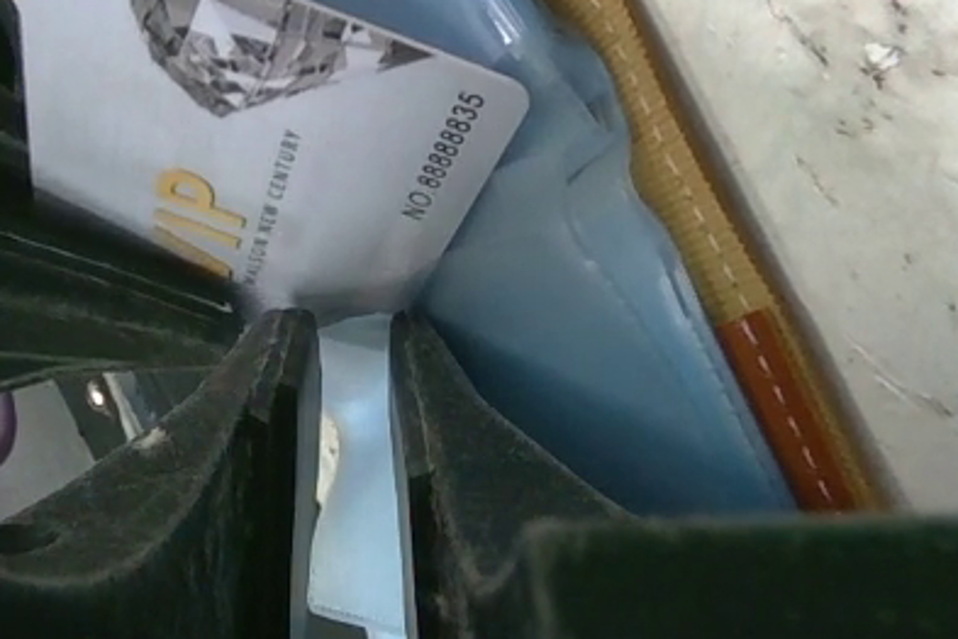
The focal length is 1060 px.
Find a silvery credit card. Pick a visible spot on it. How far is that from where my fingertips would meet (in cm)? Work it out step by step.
Where the fingertips would meet: at (354, 333), depth ~ 14.9 cm
Silvery credit card: at (259, 130), depth ~ 12.0 cm
Ahead = object depth - fingertip depth = 12.0 - 14.9 = -2.9 cm
Right of the fingertips ~ -1.0 cm
Down from the fingertips ~ -2.7 cm
Distance = sqrt(ahead**2 + right**2 + down**2) = sqrt((-2.9)**2 + (-1.0)**2 + (-2.7)**2) = 4.1 cm
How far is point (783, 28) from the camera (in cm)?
9.0
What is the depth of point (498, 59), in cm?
10.8
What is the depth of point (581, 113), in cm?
10.5
